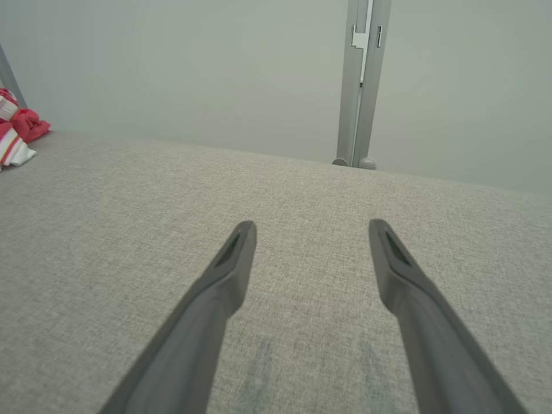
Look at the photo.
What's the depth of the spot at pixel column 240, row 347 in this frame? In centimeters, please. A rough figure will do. about 14 centimeters
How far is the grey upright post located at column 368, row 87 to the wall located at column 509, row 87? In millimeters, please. about 241 millimeters
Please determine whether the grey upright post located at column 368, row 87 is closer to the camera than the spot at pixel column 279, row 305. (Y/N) N
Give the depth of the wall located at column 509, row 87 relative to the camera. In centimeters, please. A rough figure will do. about 44 centimeters
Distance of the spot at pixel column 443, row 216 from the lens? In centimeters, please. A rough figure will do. about 22 centimeters
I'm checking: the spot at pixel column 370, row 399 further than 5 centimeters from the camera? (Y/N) Y
